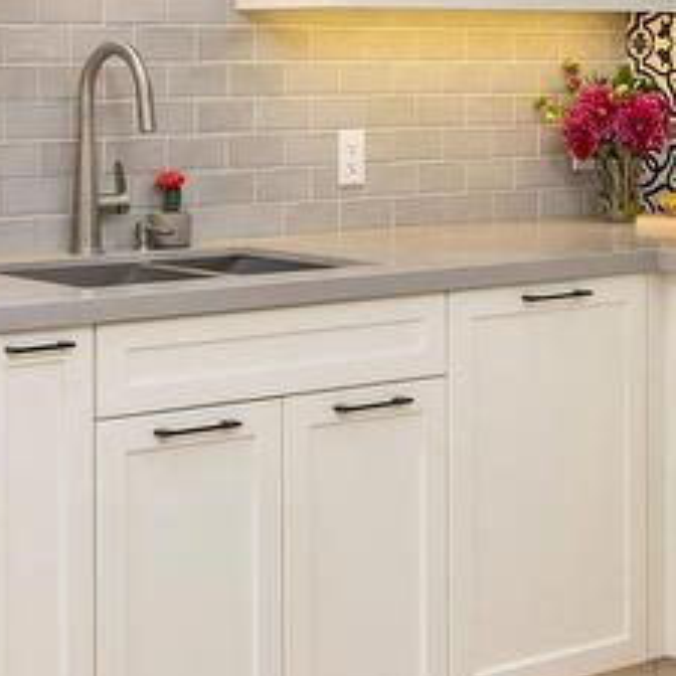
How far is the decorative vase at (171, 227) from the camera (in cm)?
403.5
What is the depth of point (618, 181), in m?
4.727
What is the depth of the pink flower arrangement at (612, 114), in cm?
468.0
